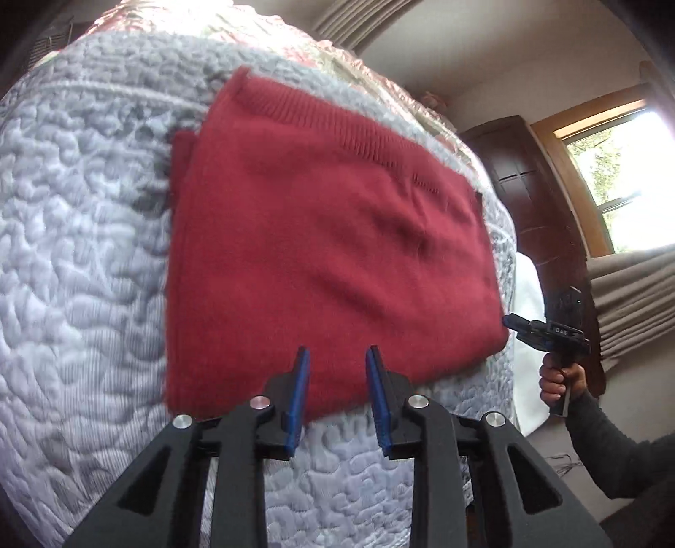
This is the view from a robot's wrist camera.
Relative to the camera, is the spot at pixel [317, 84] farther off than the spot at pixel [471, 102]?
No.

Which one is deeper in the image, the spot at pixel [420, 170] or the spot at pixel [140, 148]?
Of the spot at pixel [140, 148] and the spot at pixel [420, 170], the camera is farther from the spot at pixel [420, 170].

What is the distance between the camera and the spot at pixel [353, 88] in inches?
The camera is separated from the spot at pixel [353, 88] by 11.0 in.

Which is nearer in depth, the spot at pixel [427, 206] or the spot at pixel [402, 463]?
Looking at the spot at pixel [427, 206] and the spot at pixel [402, 463], what sits nearer the lens is the spot at pixel [402, 463].

